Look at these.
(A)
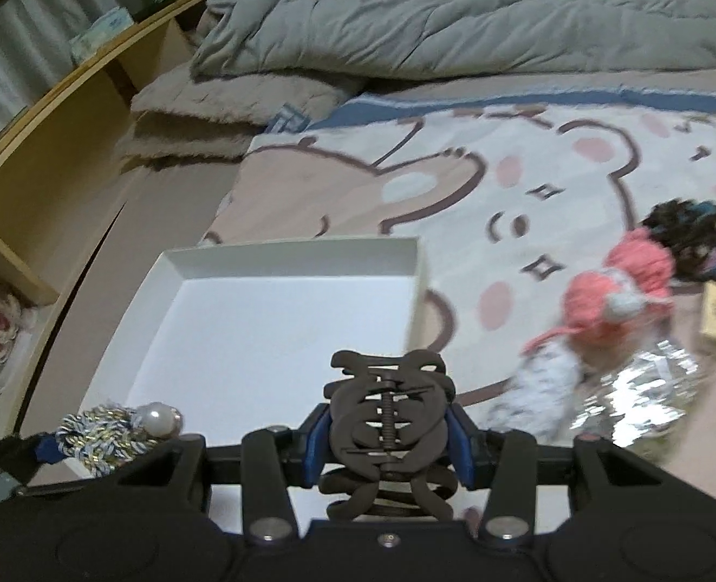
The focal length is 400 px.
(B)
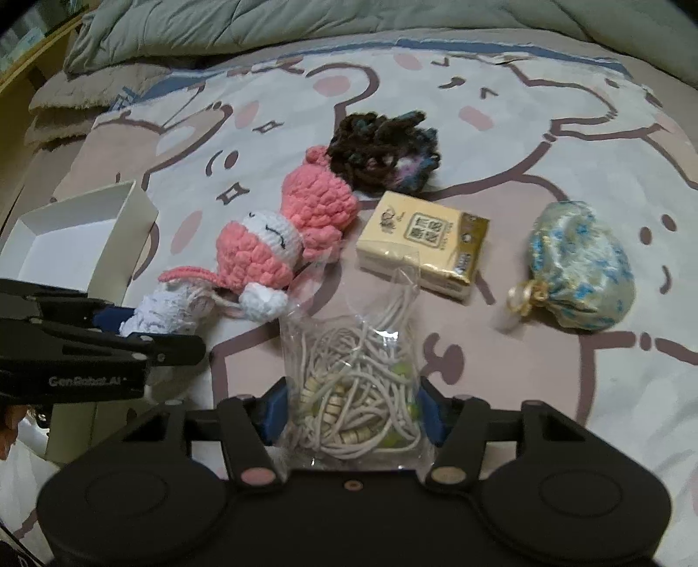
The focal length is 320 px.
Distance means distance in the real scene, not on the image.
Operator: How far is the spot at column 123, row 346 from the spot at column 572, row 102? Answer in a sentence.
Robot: The estimated distance from the spot at column 572, row 102 to the spot at column 123, row 346 is 461 millimeters.
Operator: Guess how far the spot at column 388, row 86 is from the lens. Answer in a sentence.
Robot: The camera sees the spot at column 388, row 86 at a depth of 304 millimeters.
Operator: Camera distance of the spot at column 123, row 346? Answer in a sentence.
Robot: The camera depth at the spot at column 123, row 346 is 123 millimeters.
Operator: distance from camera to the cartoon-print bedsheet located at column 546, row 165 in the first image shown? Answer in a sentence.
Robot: The cartoon-print bedsheet located at column 546, row 165 in the first image shown appears at a camera distance of 384 millimeters.
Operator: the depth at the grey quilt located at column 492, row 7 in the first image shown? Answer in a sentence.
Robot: The depth of the grey quilt located at column 492, row 7 in the first image shown is 538 millimeters.
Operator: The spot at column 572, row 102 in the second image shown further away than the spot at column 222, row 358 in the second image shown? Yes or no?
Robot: Yes.
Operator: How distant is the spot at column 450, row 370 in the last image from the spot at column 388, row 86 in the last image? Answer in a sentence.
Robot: The distance of the spot at column 388, row 86 in the last image from the spot at column 450, row 370 in the last image is about 308 millimeters.
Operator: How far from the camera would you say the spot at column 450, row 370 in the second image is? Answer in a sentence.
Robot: The estimated depth of the spot at column 450, row 370 in the second image from the camera is 178 millimeters.
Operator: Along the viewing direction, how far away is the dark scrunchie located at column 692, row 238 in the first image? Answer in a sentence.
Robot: The depth of the dark scrunchie located at column 692, row 238 in the first image is 237 millimeters.
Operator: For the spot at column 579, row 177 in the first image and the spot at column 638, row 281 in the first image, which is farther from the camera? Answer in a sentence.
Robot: In terms of distance to the camera, between the spot at column 579, row 177 in the first image and the spot at column 638, row 281 in the first image the larger belongs to the spot at column 579, row 177 in the first image.
